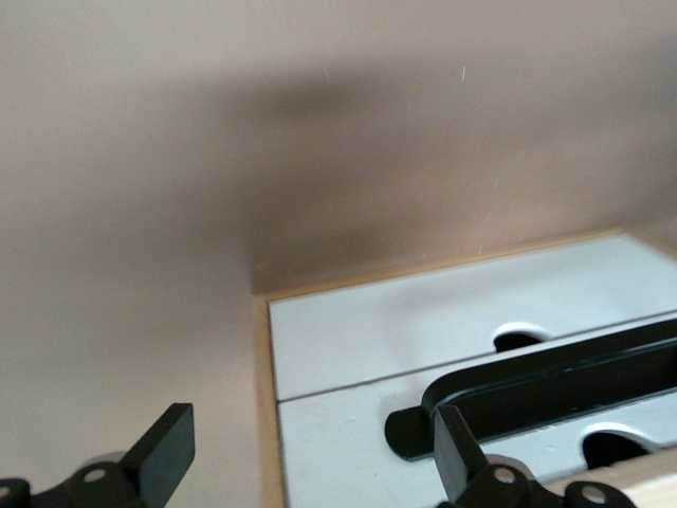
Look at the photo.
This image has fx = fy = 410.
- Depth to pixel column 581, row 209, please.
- 367 mm.
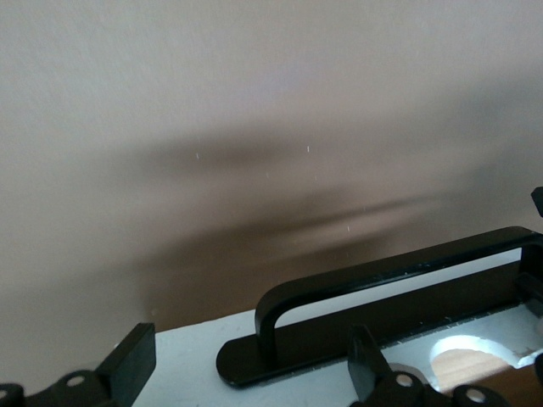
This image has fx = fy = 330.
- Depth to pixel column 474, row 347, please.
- 195 mm.
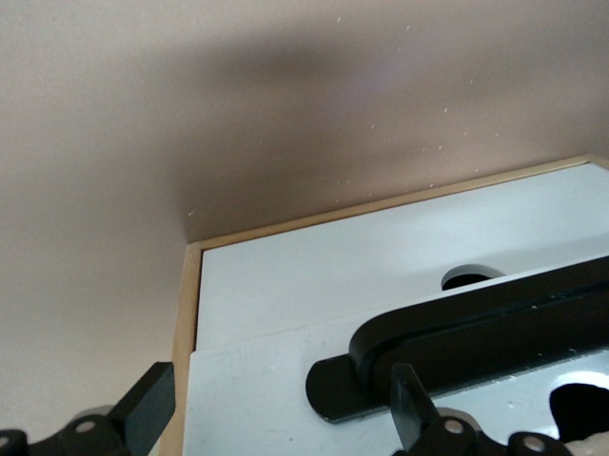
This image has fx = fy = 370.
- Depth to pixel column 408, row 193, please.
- 302 mm.
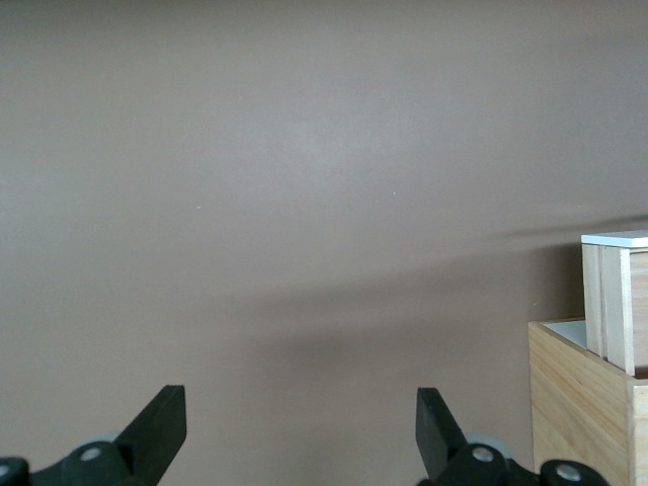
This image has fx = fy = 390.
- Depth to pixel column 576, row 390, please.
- 456 mm.
